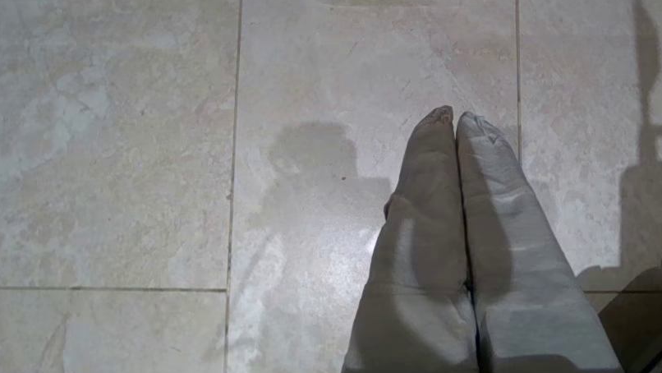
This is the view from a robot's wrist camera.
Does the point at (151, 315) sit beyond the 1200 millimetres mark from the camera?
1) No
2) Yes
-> 1
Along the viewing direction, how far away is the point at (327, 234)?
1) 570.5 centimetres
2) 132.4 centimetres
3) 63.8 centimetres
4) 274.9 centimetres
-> 3
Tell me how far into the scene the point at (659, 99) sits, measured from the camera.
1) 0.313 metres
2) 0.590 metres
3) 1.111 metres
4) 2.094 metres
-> 2
